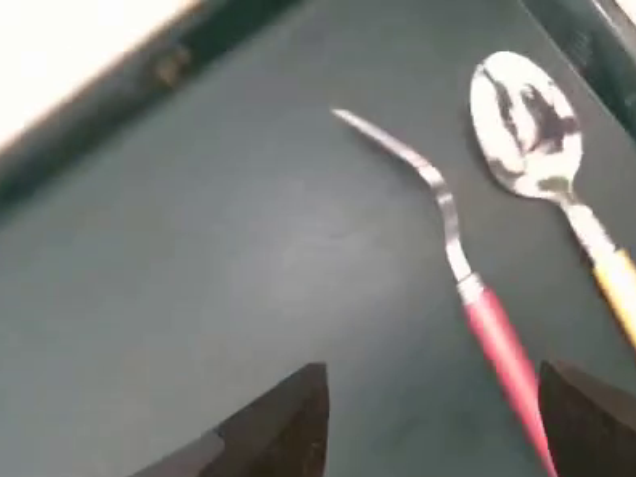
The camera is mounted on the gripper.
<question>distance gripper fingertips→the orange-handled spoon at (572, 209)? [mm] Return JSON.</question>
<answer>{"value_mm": 150}</answer>
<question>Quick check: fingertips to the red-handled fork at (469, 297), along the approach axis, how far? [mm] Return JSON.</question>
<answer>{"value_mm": 117}</answer>
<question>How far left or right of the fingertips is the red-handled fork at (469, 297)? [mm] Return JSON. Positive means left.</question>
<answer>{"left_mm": -26}</answer>
